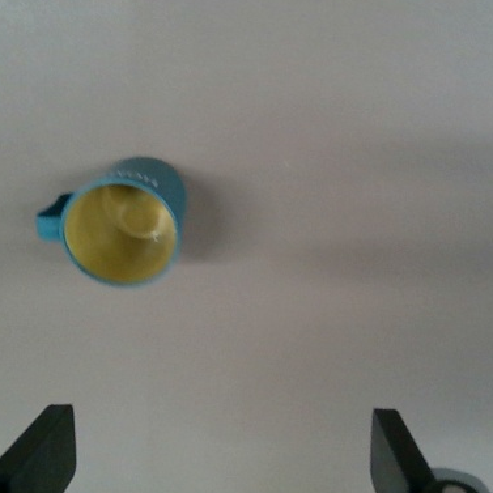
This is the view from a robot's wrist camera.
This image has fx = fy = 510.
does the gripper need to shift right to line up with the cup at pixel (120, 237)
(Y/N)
N
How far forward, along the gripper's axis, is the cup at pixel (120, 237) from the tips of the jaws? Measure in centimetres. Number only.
28.6
